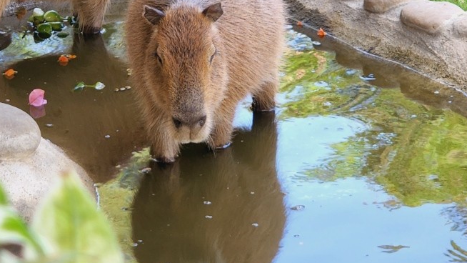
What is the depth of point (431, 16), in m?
4.30
